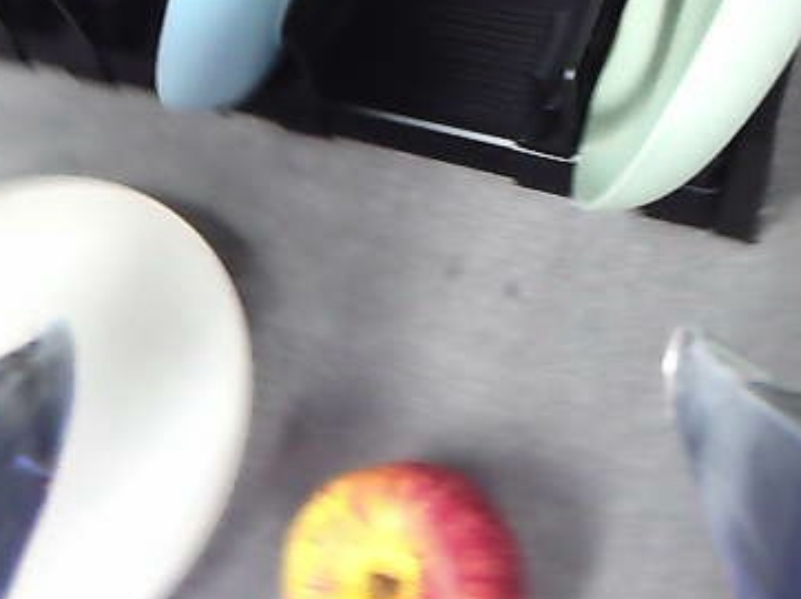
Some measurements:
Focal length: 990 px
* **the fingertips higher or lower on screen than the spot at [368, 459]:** higher
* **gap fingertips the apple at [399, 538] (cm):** 17.1
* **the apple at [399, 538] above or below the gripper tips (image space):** below
